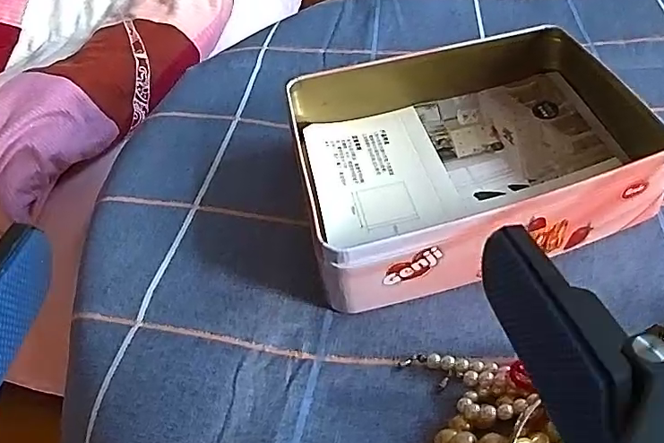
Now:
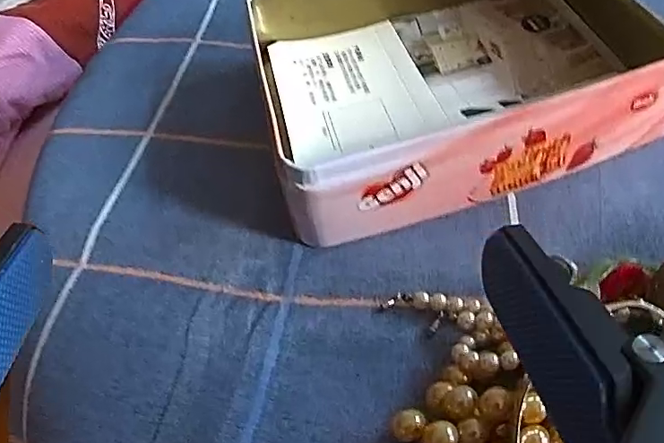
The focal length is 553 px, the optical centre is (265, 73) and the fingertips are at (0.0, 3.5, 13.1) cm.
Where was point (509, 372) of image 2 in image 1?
[504, 421]
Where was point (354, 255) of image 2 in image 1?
[377, 321]
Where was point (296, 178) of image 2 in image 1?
[331, 257]
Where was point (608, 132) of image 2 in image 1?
[603, 217]
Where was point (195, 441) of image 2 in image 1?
out of view
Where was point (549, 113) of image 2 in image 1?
[550, 203]
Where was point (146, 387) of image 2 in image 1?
[199, 430]
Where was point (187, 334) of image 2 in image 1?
[234, 386]
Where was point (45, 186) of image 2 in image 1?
[100, 252]
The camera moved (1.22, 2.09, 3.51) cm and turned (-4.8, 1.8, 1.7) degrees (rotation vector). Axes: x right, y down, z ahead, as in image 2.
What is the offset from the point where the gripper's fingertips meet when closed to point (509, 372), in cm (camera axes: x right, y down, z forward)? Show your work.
Same point in image 1: (504, 421)
Lens distortion: too large to triangulate
Depth ~ 14.6 cm
Right of the camera ~ 7.8 cm
Down from the camera ~ 9.6 cm
Offset = (right, down, depth) - fingertips = (7.8, 9.6, 14.6) - (0.0, 3.5, 13.1) = (7.8, 6.1, 1.5) cm
Is that point where the fingertips would close? no
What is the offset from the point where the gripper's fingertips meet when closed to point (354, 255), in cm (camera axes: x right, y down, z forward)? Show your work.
Same point in image 1: (377, 321)
Lens distortion: too large to triangulate
Depth ~ 21.2 cm
Right of the camera ~ 3.6 cm
Down from the camera ~ 7.3 cm
Offset = (right, down, depth) - fingertips = (3.6, 7.3, 21.2) - (0.0, 3.5, 13.1) = (3.6, 3.8, 8.1) cm
Is that point where the fingertips would close? no
